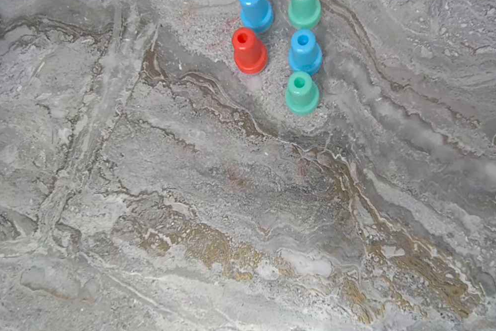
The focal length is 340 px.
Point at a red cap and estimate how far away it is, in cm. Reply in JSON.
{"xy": [250, 49], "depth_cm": 24.3}
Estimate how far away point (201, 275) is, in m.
0.26
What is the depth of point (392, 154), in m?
0.25
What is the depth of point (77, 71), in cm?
29.3
